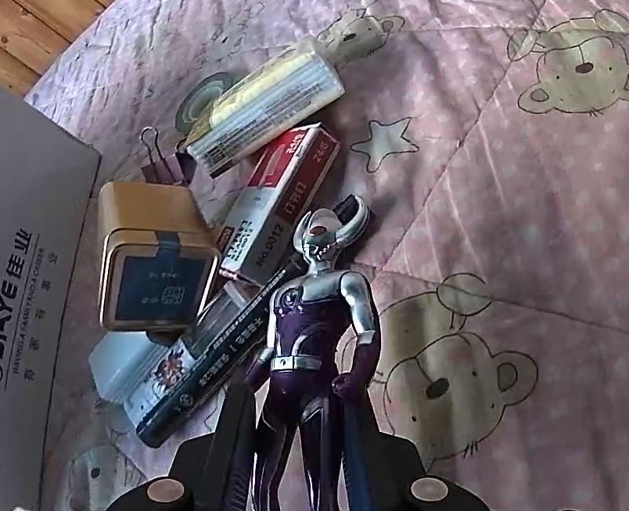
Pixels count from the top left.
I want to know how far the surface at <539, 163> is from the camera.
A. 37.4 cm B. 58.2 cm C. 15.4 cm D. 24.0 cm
C. 15.4 cm
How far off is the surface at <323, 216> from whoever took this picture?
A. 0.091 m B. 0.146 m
B. 0.146 m
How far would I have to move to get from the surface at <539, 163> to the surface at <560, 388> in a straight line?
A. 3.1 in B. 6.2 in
A. 3.1 in
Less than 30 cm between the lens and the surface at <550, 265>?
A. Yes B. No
A. Yes
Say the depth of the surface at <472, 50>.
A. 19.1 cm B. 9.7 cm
A. 19.1 cm
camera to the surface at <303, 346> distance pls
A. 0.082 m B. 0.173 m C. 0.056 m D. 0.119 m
D. 0.119 m
